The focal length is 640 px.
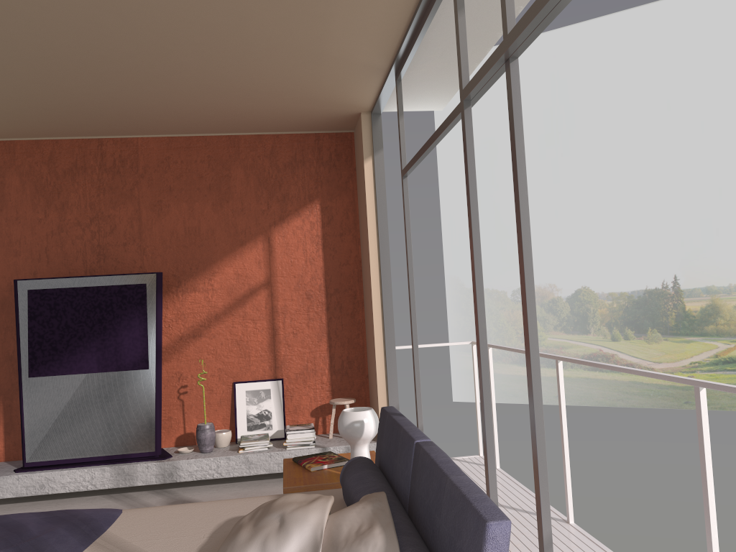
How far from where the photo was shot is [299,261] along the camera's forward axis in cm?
606

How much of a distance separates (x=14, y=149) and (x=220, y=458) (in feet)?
11.0

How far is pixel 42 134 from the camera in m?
5.70

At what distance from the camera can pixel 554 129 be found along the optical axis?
2162cm

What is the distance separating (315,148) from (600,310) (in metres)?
16.9

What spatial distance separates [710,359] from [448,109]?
12247 millimetres

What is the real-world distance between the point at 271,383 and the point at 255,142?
2280mm

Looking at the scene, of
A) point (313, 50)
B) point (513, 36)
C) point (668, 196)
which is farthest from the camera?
point (668, 196)

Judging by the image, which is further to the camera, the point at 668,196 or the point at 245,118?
the point at 668,196

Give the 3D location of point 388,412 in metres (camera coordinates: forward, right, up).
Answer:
(2.99, 0.10, -0.64)

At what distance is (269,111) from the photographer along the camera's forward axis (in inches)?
214

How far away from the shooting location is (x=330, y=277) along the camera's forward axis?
609 cm

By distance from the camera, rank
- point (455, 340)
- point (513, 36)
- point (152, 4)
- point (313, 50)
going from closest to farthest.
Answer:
point (513, 36) < point (152, 4) < point (313, 50) < point (455, 340)

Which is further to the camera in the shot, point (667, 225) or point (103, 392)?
point (667, 225)

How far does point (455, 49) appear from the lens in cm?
433

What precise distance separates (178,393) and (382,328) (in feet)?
6.54

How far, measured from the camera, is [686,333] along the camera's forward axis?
1946cm

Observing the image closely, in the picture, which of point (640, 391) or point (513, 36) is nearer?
point (513, 36)

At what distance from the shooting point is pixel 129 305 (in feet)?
17.9

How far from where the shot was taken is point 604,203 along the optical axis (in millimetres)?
20748

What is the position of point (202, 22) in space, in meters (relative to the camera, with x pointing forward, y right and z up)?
(3.70, -0.96, 1.47)

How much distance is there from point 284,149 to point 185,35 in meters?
2.27

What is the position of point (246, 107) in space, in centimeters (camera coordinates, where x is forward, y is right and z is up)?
(529, -101, 140)
